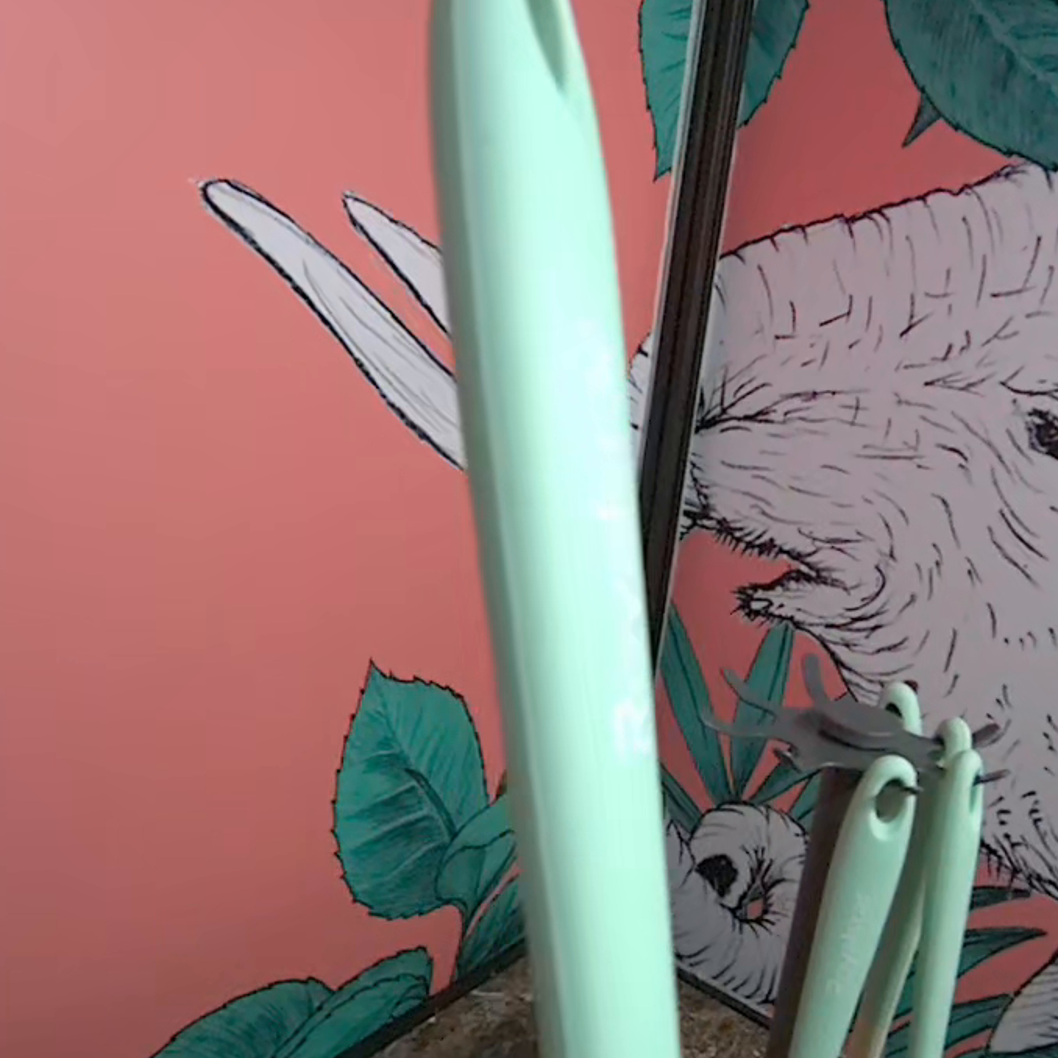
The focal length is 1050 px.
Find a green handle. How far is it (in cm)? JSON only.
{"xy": [551, 484], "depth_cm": 7.9}
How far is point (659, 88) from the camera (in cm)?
83.6
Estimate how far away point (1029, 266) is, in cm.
75.3
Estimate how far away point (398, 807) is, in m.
0.79
